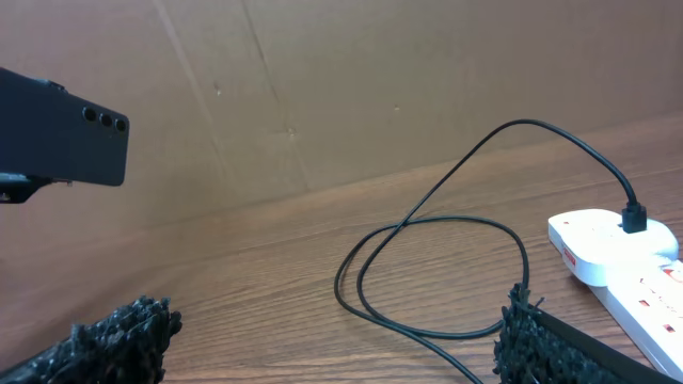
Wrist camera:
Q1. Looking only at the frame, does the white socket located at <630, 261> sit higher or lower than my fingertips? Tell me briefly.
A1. The white socket located at <630, 261> is higher in the frame.

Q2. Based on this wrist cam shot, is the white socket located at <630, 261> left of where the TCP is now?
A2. No

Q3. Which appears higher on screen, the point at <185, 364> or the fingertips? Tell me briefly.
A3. The fingertips are higher in the picture.

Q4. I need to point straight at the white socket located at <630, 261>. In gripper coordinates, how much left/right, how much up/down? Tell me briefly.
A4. It's 0.218 meters right and 0.085 meters down.

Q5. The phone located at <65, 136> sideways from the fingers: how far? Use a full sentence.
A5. Measured left/right from the fingertips, the phone located at <65, 136> sits 0.237 meters left.

